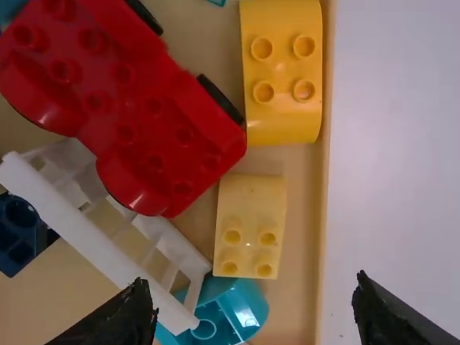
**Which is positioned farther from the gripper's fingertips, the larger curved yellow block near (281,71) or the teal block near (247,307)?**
larger curved yellow block

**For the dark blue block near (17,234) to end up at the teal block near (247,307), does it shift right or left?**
right

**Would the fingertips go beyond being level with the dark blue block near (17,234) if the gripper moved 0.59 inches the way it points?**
No

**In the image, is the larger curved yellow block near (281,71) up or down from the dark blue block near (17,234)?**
up

